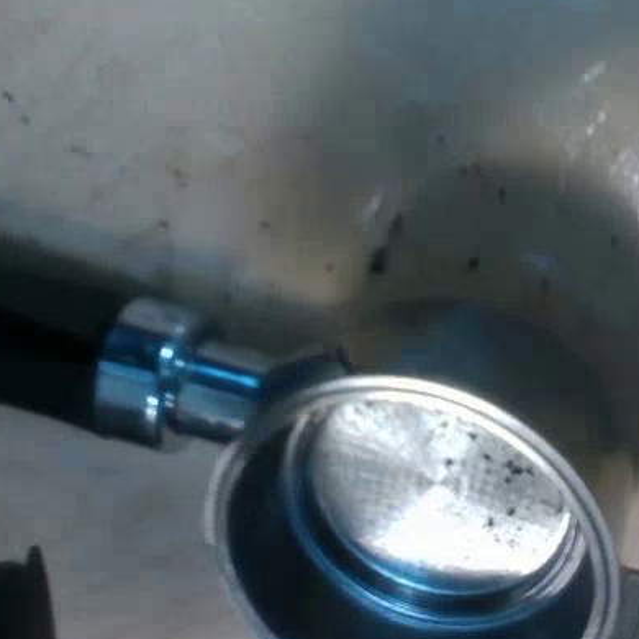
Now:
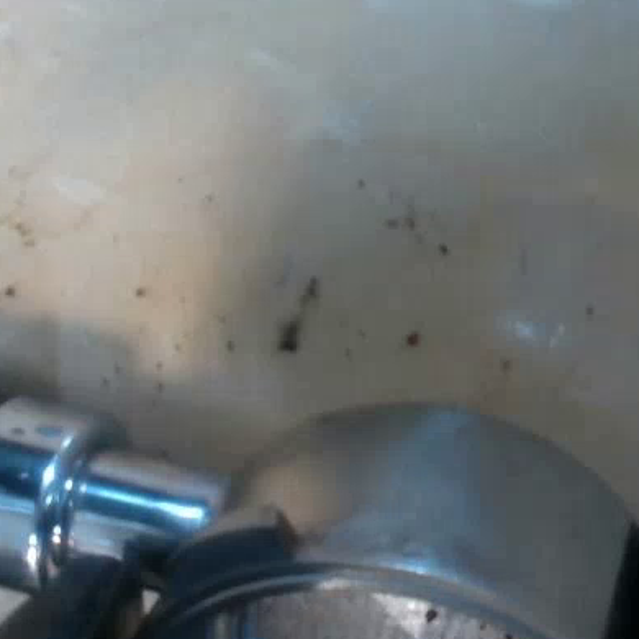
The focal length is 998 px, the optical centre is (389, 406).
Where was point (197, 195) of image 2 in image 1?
[316, 148]
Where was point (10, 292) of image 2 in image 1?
[164, 224]
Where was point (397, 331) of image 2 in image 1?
[461, 258]
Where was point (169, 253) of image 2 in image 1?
[290, 193]
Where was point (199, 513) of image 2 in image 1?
hidden
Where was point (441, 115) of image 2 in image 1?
[504, 88]
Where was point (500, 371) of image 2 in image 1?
[540, 289]
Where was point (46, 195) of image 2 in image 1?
[200, 147]
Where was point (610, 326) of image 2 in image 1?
[624, 253]
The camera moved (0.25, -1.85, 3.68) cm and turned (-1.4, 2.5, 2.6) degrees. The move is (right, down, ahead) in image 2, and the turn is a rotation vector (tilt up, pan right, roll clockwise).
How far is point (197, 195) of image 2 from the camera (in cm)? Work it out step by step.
In image 1: (316, 148)
Lens distortion: small
With the camera's turn undone = (316, 148) rotated by (1.4, -2.5, -2.6) degrees = (259, 125)
Parallax in y = 125 − 195 = -70 px
Pixels from centre = 125 − 406 = -281 px
Depth = (focal length × move down − pixels from centre × move ahead) ÷ parallax = (998 × (-1.85) − (-281) × 3.68) ÷ (-70) = (-1846.3 − (-1034.08)) ÷ (-70) = -812.22 ÷ (-70) = 11.6 cm
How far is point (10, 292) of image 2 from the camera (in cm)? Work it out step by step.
In image 1: (164, 224)
Lens distortion: small
With the camera's turn undone = (164, 224) rotated by (1.4, -2.5, -2.6) degrees = (108, 208)
Parallax in x = 108 − 10 = 98 px
Pixels from centre = 108 − 389 = -281 px
Depth = (focal length × move right − pixels from centre × move ahead) ÷ parallax = (998 × 0.25 − (-281) × 3.68) ÷ 98 = (249.5 − (-1034.08)) ÷ 98 = 1283.58 ÷ 98 = 13.1 cm
